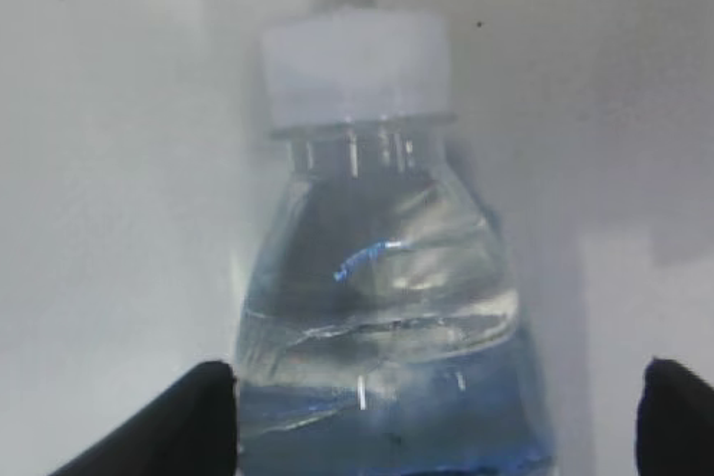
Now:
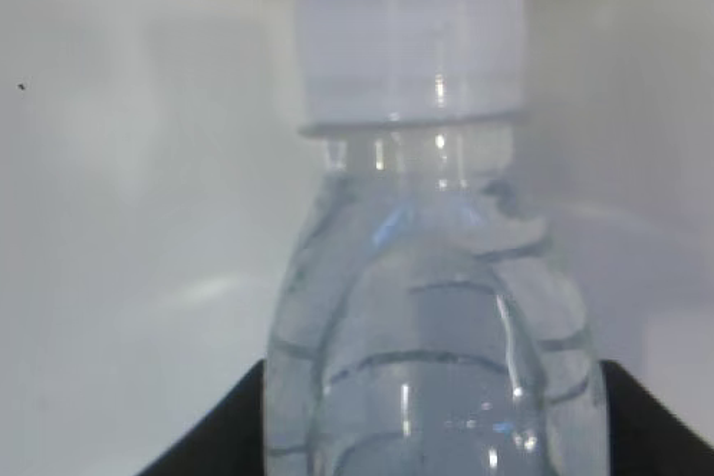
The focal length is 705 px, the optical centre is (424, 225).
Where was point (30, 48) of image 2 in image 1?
out of view
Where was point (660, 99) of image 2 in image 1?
[703, 41]
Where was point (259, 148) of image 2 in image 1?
[133, 83]
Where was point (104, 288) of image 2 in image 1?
out of view
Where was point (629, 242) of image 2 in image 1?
[634, 234]
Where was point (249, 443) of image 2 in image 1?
on the gripper
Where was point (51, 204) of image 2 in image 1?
out of view
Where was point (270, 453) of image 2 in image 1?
on the gripper
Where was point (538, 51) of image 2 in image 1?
out of view
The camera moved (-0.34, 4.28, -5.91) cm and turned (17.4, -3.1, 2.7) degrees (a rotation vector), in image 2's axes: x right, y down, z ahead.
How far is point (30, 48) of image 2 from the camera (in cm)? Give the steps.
Same point in image 1: out of view, so can't triangulate
Depth by eye ≈ 21.7 cm
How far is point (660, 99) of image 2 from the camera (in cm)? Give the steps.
Same point in image 1: (703, 41)
Lens distortion: small
Without the rotation = (703, 41) rotated by (-17.4, 3.1, -2.7) degrees = (734, 244)
Disparity in y = 244 - 99 = 145 px
Pixels from centre = 244 - 225 = 19 px
Depth = (focal length × move down - pixels from centre × move ahead) / disparity = (705 × 4.28 - 19 × (-5.91)) / 145 = (3017.4 - (-112.29)) / 145 = 3129.69 / 145 = 21.6 cm
